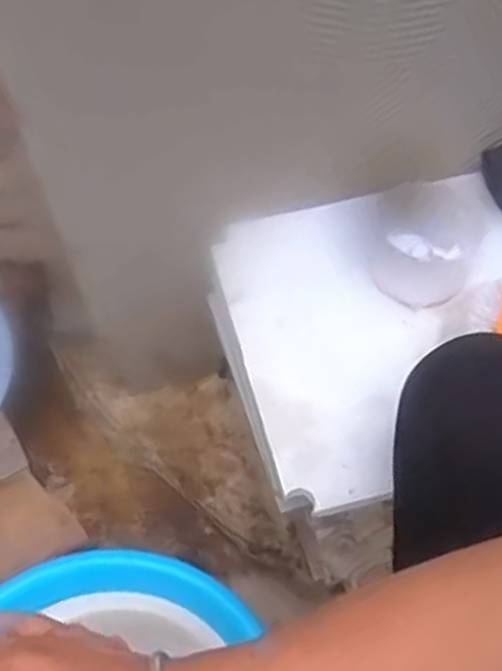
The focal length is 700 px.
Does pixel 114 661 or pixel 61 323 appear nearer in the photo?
pixel 114 661

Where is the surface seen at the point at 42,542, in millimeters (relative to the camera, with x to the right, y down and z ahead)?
(-229, 227, 757)

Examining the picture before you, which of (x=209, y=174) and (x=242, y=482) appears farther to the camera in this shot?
(x=242, y=482)

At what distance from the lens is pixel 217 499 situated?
859mm

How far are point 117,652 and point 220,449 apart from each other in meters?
0.535

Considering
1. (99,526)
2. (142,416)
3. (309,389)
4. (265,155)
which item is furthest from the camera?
(142,416)

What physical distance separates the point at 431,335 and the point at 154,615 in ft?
1.296

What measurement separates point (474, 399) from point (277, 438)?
0.196 metres

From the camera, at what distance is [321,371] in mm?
683

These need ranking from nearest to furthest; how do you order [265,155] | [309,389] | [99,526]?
1. [309,389]
2. [265,155]
3. [99,526]

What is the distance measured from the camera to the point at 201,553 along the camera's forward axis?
2.637ft

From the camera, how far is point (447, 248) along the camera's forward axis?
2.458 feet

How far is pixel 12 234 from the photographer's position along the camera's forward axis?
888mm

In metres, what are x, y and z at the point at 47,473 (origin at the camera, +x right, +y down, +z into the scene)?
(-0.256, 0.174, 0.871)

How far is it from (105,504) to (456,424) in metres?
0.506

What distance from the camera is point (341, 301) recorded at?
717 millimetres

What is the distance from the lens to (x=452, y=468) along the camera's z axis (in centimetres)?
50.8

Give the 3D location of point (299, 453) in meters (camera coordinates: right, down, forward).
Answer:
(0.043, 0.106, 0.625)

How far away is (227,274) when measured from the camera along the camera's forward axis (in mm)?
731

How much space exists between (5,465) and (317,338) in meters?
0.392

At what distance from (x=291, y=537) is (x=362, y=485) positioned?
186mm

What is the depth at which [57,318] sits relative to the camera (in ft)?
3.122

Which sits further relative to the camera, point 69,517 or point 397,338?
point 69,517
